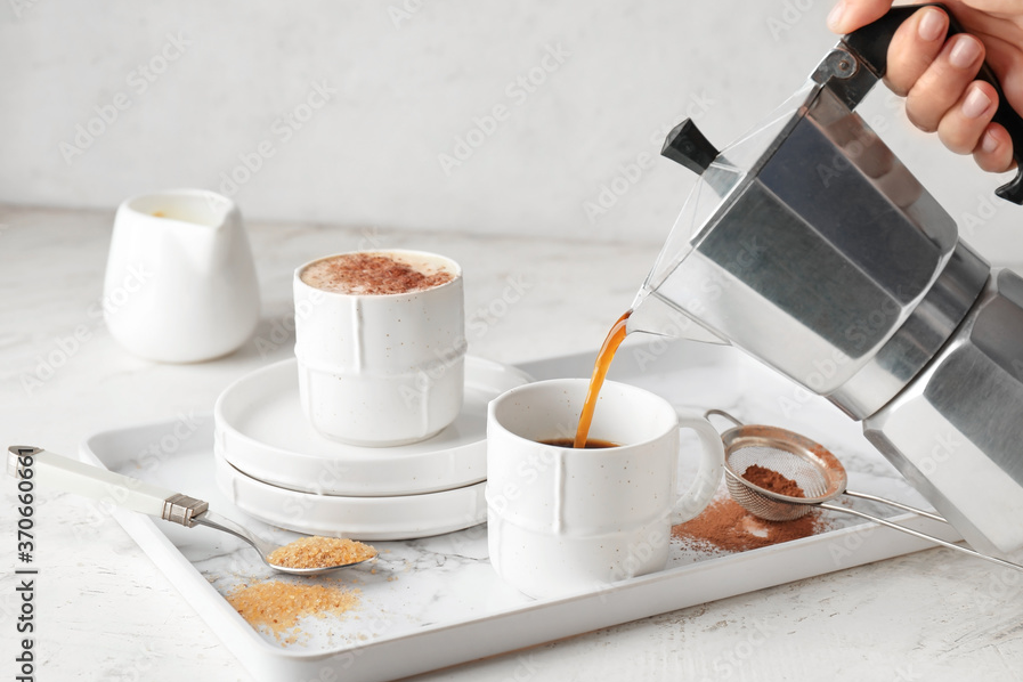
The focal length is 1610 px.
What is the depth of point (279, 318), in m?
0.96
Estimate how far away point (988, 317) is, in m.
0.61
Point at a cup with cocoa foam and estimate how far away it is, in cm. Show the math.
Location: (380, 346)
Edge pixels: (378, 252), (384, 444)
Size in the image = sqrt((384 - 378)^2 + (444 - 252)^2) = 192 px
Actual size: about 8.1 cm
Distance = focal length * actual size / size in the image = 1610 * 8.1 / 192 = 67.9 cm
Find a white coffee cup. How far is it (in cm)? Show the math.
Location: (587, 486)
Edge pixels: (487, 532), (713, 429)
Size in the image = sqrt((713 - 487)^2 + (532 - 429)^2) = 248 px
Actual size: about 9.5 cm
Distance = focal length * actual size / size in the image = 1610 * 9.5 / 248 = 61.7 cm
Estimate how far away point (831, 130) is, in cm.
58.9
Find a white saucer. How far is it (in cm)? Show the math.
Location: (347, 467)
Edge pixels: (214, 437), (486, 439)
Size in the image = sqrt((486 - 214)^2 + (439 - 437)^2) = 272 px
Actual size: about 11.5 cm
Distance = focal length * actual size / size in the image = 1610 * 11.5 / 272 = 68.1 cm
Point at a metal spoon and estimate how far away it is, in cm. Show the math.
Location: (135, 497)
Edge pixels: (8, 453), (360, 562)
Size in the image = sqrt((360 - 8)^2 + (562 - 453)^2) = 368 px
Actual size: about 14.8 cm
Distance = focal length * actual size / size in the image = 1610 * 14.8 / 368 = 64.8 cm
